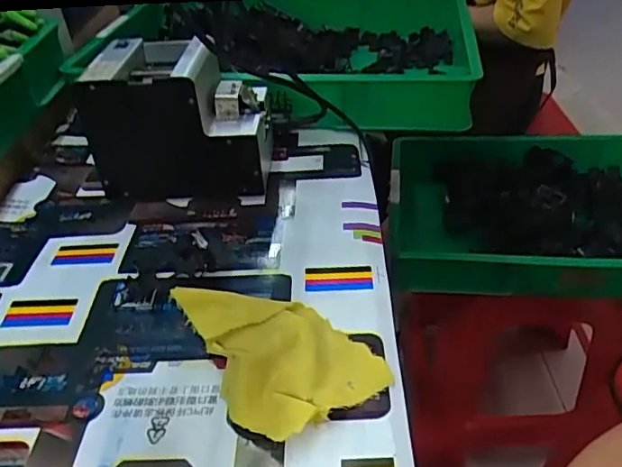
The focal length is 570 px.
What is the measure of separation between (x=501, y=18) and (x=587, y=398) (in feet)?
2.167

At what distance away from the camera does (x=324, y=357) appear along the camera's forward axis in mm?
451

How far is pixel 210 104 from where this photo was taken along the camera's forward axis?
0.597m

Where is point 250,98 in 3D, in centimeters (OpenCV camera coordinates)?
(-6.5, -14.3, 60.8)

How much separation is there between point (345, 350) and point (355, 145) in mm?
320

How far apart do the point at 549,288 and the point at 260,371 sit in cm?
53.8

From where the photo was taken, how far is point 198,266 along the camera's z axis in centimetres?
52.1

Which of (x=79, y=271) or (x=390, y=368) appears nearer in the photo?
(x=390, y=368)

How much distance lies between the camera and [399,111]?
662 millimetres

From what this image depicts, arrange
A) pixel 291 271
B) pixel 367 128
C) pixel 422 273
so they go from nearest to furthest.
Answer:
pixel 291 271 < pixel 367 128 < pixel 422 273

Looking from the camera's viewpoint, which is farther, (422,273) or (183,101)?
(422,273)

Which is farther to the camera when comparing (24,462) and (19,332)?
(19,332)

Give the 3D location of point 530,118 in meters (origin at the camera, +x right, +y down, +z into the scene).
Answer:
(0.446, -0.234, 1.162)

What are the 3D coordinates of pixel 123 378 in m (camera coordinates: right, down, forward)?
(-0.150, 0.115, 0.455)

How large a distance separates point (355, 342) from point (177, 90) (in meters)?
0.285

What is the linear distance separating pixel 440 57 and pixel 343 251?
0.375 m

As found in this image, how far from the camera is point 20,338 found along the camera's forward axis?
1.610 feet

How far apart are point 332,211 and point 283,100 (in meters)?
0.179

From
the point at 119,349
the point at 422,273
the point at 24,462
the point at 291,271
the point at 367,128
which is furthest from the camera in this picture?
the point at 422,273

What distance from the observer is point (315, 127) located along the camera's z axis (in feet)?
2.287

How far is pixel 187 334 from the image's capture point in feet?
1.590

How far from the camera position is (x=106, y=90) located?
1.779 feet

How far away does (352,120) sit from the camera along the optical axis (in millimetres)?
683
